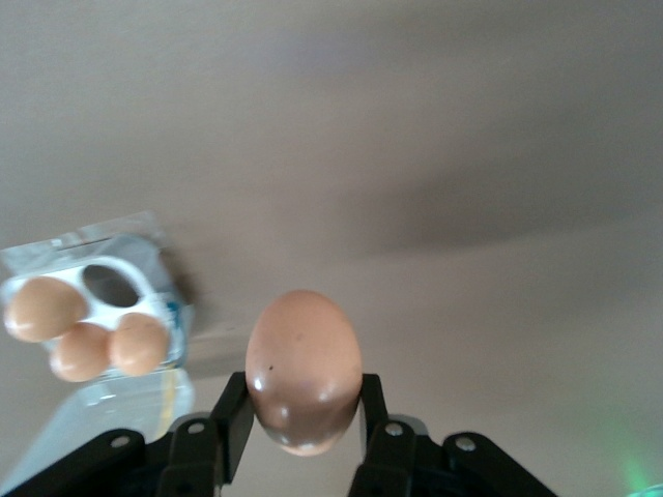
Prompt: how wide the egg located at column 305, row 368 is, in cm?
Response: About 4.3 cm

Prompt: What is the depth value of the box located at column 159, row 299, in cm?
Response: About 28.2 cm

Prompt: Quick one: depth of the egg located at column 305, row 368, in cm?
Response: About 13.8 cm

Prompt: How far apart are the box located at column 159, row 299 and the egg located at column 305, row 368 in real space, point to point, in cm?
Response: About 18.3 cm

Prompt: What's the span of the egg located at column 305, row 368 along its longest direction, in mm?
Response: About 61 mm

